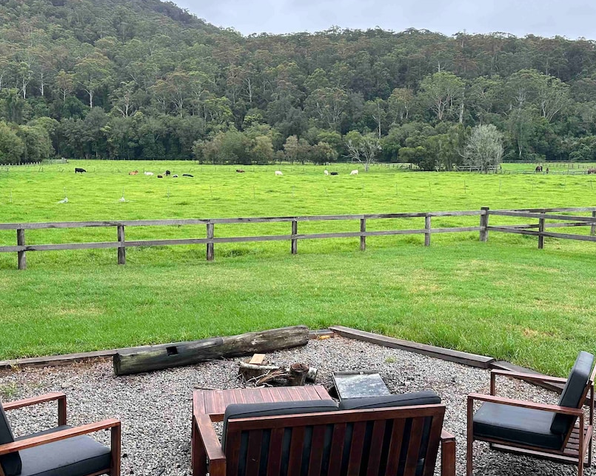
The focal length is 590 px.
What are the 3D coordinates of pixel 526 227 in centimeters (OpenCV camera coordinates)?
(674, -32, 1758)

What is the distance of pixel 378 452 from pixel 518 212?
15476 millimetres

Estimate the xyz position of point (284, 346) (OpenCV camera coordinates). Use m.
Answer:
(-0.18, 1.40, 7.60)

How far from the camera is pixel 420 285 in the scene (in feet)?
38.5

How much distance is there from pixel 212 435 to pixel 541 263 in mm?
12675

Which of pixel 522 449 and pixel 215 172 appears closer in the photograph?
pixel 522 449

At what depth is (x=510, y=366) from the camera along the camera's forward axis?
673 cm

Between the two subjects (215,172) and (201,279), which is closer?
(201,279)

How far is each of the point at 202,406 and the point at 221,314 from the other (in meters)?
4.56

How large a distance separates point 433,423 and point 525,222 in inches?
948

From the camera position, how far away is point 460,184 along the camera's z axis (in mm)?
45828

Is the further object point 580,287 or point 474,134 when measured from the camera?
point 474,134

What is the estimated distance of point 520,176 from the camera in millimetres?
56692

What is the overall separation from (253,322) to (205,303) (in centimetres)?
159

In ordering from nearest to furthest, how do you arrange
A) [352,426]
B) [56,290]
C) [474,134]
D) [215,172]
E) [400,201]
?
[352,426] → [56,290] → [400,201] → [215,172] → [474,134]

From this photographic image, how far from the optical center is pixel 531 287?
1146cm

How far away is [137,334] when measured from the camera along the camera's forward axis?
793 centimetres

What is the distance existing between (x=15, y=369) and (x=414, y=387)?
14.9 feet

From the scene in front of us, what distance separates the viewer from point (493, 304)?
996cm

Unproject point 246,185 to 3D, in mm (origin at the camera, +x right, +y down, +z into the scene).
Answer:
(-3740, -3787, 41869)

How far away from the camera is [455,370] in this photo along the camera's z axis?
694 centimetres

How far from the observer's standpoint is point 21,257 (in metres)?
13.1

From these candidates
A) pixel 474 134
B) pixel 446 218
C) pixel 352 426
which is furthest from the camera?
pixel 474 134
